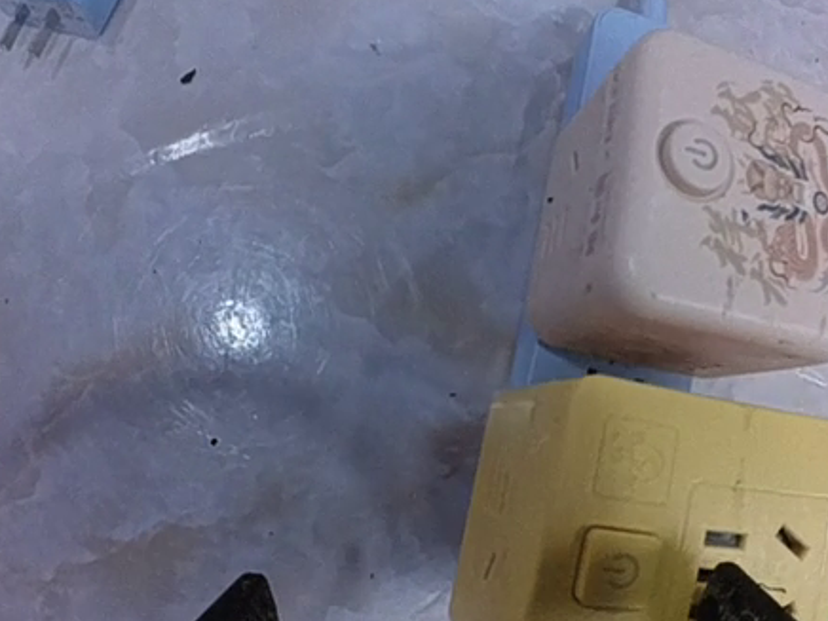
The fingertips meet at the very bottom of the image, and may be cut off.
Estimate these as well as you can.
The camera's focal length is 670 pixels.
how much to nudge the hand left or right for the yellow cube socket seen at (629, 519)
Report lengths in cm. Right 2.2 centimeters.
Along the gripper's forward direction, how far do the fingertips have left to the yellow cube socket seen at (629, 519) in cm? 0.7 centimeters.
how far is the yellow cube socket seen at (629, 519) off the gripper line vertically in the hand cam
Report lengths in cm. Up 1.1 centimeters.
